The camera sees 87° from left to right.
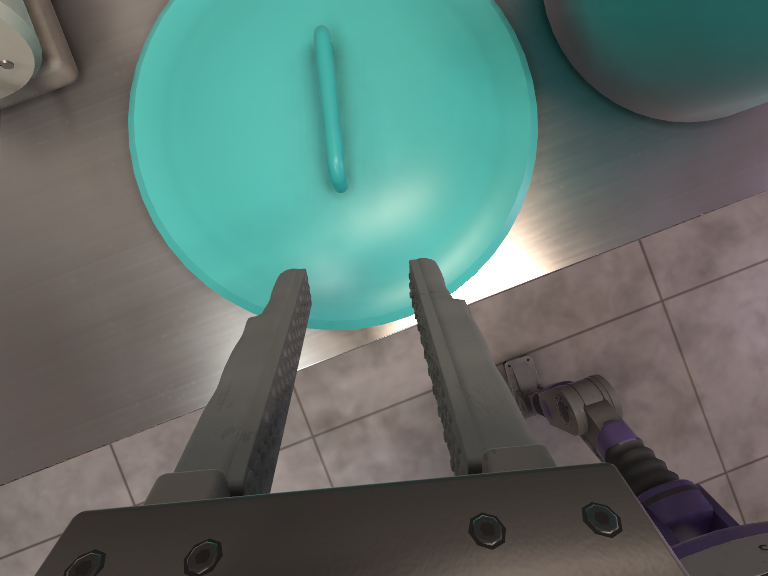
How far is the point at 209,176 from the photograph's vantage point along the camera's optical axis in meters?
0.303

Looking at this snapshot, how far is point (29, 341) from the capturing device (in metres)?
0.329

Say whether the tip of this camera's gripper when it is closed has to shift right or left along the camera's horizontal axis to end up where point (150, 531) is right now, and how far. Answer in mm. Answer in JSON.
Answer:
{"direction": "left", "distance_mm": 22}

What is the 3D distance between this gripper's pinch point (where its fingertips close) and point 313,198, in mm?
154

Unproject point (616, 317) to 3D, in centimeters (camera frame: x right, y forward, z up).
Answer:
(69.8, 121.2, -8.9)

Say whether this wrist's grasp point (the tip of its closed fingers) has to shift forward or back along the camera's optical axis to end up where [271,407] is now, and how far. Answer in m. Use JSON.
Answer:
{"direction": "back", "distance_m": 0.071}

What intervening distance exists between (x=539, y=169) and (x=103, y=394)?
1.331 ft

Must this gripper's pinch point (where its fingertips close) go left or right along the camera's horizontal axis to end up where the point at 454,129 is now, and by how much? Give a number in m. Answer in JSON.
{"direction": "right", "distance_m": 0.064}

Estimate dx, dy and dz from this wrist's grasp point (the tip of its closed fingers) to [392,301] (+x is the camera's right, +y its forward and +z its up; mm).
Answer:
(17, 144, -13)

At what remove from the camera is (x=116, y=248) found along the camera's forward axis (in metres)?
0.330

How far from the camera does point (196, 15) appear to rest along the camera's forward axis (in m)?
0.308

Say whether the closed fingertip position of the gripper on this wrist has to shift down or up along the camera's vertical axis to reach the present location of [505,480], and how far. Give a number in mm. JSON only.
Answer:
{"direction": "down", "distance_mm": 31}

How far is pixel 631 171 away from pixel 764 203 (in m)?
1.298

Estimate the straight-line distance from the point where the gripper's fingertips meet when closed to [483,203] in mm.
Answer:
182

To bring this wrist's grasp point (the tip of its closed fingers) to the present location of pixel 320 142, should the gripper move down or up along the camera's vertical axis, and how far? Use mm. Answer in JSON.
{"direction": "up", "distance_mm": 106}

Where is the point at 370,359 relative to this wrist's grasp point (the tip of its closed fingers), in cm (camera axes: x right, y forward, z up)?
(-3.0, 102.8, -21.4)

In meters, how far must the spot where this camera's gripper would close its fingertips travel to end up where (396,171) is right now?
0.160

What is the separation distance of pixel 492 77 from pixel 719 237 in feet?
4.251

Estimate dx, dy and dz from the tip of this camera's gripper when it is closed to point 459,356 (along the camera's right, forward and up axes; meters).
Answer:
(0.029, -0.065, -0.020)

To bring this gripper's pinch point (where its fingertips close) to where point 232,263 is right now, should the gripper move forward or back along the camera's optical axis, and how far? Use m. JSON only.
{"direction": "forward", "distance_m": 0.142}
